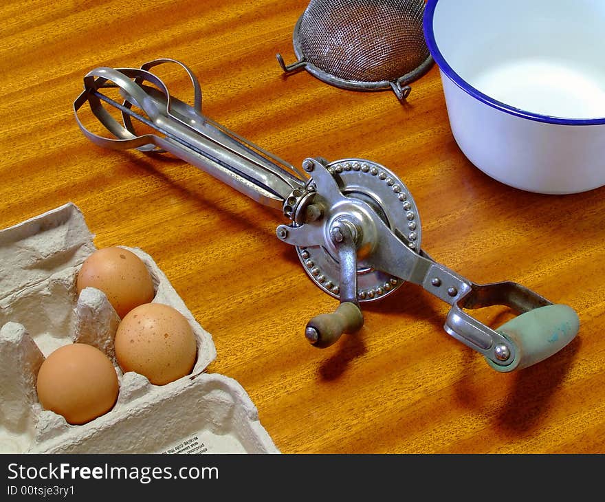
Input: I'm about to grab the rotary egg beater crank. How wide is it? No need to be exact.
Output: 10 centimetres.
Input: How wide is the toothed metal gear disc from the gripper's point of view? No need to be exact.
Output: 8 centimetres.
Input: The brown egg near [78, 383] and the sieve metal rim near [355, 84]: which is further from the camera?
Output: The sieve metal rim.
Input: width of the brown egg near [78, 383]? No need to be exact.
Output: 4 centimetres.
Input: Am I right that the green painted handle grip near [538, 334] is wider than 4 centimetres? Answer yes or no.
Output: No.
